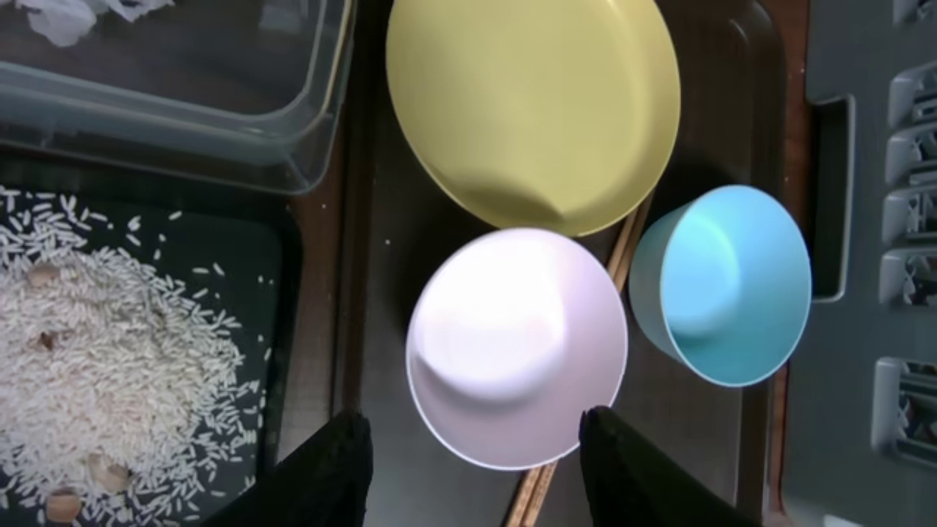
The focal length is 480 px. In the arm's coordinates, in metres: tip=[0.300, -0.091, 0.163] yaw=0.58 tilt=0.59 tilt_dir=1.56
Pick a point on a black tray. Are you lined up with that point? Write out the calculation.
Black tray: pixel (236, 232)
Going straight down, the gripper lands at: (359, 334)
Error right in the image: about -0.060 m
Error up in the image: about 0.052 m
Image right, in the arm's axes = (cos(yaw), sin(yaw)) = (cos(0.58), sin(0.58)) = (0.836, 0.548)
Image up, in the arm's axes = (-sin(yaw), cos(yaw)) = (-0.548, 0.836)
Move = error right * image right + error up * image up = -0.060 * (0.836, 0.548) + 0.052 * (-0.548, 0.836) = (-0.079, 0.011) m
Target = tip + move = (0.300, -0.091) + (-0.079, 0.011) = (0.221, -0.080) m
Distance to move = sqrt((-0.079)^2 + 0.011^2) = 0.080 m
Lined up (within 0.02 m)? 0.080 >= 0.02, so no
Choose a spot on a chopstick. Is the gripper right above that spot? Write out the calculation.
Chopstick: pixel (535, 483)
Going straight down, the gripper lands at: (359, 334)
Error right in the image: about 0.106 m
Error up in the image: about -0.095 m
Image right, in the arm's axes = (cos(yaw), sin(yaw)) = (cos(0.58), sin(0.58)) = (0.836, 0.548)
Image up, in the arm's axes = (-sin(yaw), cos(yaw)) = (-0.548, 0.836)
Move = error right * image right + error up * image up = 0.106 * (0.836, 0.548) + (-0.095) * (-0.548, 0.836) = (0.141, -0.021) m
Target = tip + move = (0.300, -0.091) + (0.141, -0.021) = (0.441, -0.112) m
Distance to move = sqrt(0.141^2 + (-0.021)^2) = 0.143 m
Lined up (within 0.02 m)? 0.143 >= 0.02, so no
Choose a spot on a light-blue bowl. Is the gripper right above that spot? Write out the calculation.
Light-blue bowl: pixel (721, 268)
Going straight down, the gripper lands at: (359, 334)
Error right in the image: about 0.245 m
Error up in the image: about 0.038 m
Image right, in the arm's axes = (cos(yaw), sin(yaw)) = (cos(0.58), sin(0.58)) = (0.836, 0.548)
Image up, in the arm's axes = (-sin(yaw), cos(yaw)) = (-0.548, 0.836)
Move = error right * image right + error up * image up = 0.245 * (0.836, 0.548) + 0.038 * (-0.548, 0.836) = (0.184, 0.166) m
Target = tip + move = (0.300, -0.091) + (0.184, 0.166) = (0.484, 0.075) m
Distance to move = sqrt(0.184^2 + 0.166^2) = 0.248 m
Lined up (within 0.02 m)? 0.248 >= 0.02, so no
